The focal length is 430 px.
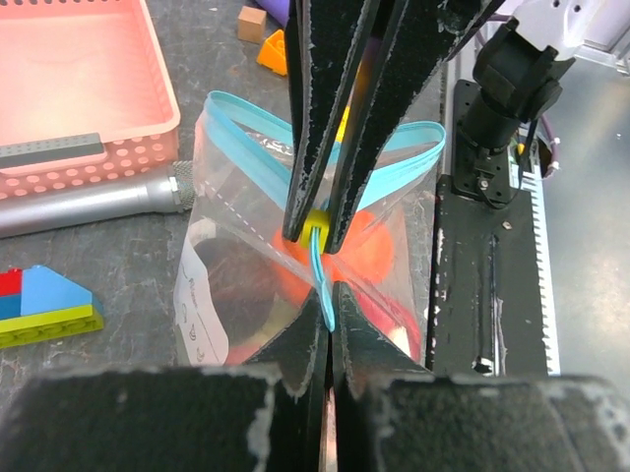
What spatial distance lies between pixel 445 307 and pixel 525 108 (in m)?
0.22

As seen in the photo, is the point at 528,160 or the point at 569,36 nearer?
the point at 569,36

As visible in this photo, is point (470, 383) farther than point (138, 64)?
No

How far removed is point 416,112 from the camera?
1.777 feet

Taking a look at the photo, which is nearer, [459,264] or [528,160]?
[459,264]

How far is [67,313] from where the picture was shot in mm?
325

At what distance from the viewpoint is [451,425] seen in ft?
0.10

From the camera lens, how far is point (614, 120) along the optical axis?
1.972 ft

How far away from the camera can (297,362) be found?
3.29 inches

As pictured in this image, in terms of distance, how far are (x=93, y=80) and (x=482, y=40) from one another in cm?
49.2

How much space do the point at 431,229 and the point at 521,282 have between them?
0.11 meters

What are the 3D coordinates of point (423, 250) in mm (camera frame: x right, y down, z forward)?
(113, 15, 437)

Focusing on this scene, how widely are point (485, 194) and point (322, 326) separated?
16.65 inches

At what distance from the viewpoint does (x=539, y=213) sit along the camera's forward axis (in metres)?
0.48

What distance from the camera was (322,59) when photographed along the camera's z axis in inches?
4.03

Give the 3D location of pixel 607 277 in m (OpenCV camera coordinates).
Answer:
(0.325, 0.047, 0.453)

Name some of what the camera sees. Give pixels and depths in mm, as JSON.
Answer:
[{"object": "grey microphone", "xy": [51, 211], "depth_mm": 370}]

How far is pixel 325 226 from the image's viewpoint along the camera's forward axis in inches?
5.19
